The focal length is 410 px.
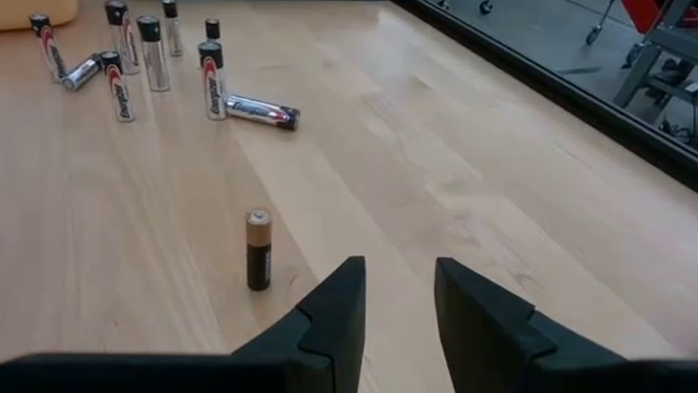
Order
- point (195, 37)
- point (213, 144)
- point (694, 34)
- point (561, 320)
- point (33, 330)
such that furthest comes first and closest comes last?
point (694, 34) → point (195, 37) → point (213, 144) → point (561, 320) → point (33, 330)

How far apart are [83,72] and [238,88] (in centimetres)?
10.5

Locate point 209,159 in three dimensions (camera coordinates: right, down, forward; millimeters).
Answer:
(-84, -22, 252)

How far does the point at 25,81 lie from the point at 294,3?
310 millimetres

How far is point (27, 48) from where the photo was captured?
1.069 feet

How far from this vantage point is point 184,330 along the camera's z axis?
0.545 feet

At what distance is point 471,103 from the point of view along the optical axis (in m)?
0.36

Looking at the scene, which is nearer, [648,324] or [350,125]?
[648,324]

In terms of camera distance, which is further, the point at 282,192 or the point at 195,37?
the point at 195,37

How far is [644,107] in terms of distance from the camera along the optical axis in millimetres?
2535

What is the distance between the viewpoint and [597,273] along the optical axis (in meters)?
0.22

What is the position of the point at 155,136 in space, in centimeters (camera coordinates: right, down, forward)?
(-12.1, -3.7, 26.1)

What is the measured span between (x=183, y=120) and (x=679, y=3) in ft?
9.03

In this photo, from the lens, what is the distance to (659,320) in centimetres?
20.0

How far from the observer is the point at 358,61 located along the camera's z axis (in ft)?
1.30

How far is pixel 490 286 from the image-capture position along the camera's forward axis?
8.5cm

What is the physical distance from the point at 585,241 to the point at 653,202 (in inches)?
3.50

